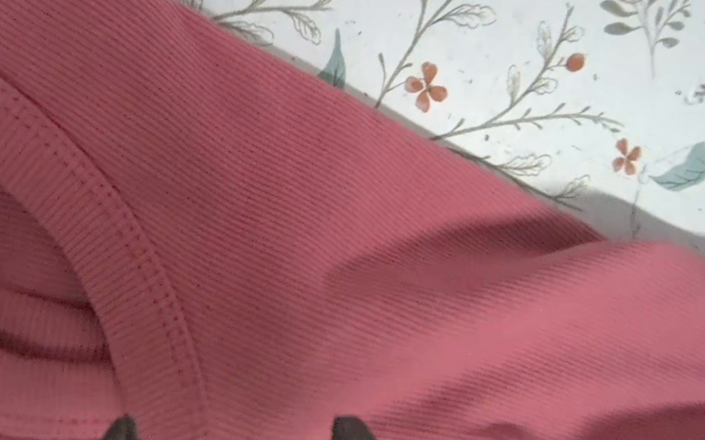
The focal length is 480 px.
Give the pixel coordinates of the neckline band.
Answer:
(115, 221)

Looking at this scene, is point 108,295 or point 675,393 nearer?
point 108,295

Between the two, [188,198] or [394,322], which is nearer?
[188,198]

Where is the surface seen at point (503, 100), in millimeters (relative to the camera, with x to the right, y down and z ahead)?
(48, -38, 173)

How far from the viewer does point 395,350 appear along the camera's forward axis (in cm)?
14.8

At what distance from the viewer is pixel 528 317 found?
164mm

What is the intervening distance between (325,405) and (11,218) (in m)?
0.097

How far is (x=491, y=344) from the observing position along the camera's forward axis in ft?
0.533

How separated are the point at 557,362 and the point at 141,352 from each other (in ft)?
0.423

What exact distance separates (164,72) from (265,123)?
0.030 meters

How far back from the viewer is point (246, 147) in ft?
0.422

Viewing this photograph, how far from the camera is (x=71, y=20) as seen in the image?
10.2cm

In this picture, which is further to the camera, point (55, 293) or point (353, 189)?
point (353, 189)

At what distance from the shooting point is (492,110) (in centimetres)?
17.2

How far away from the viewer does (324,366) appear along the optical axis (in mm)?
140

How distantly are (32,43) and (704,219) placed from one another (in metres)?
0.238

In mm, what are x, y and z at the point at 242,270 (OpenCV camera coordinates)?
(-31, 13, 131)

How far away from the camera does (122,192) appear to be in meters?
0.114
